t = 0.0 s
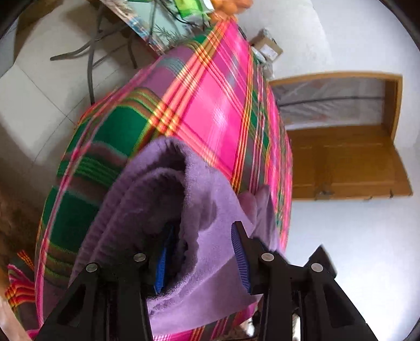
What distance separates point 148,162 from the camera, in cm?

About 11.4 centimeters.

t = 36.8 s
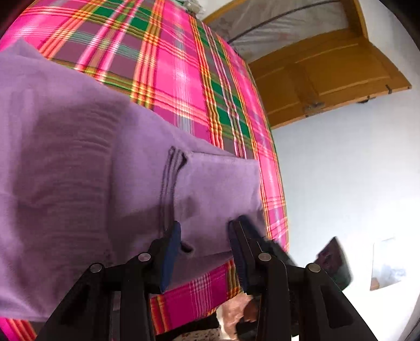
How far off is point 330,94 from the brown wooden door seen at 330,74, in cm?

About 25.7 centimeters.

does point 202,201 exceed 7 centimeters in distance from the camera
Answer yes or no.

Yes.

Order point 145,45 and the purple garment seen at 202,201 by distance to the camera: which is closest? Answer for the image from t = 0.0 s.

The purple garment seen at 202,201.

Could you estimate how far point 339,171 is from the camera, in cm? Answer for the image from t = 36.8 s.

About 103.1 centimeters.

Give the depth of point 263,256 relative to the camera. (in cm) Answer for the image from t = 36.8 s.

About 7.5 centimeters.

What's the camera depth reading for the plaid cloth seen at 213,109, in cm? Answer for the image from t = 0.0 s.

About 21.1 centimeters.

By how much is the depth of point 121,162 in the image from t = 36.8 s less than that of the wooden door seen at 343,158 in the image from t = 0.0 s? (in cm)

119.1 centimeters.

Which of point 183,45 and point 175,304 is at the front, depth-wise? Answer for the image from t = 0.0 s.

Point 175,304.

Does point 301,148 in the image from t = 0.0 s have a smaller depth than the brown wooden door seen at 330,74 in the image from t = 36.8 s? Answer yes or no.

No.

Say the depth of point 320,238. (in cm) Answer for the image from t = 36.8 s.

About 105.4 centimeters.

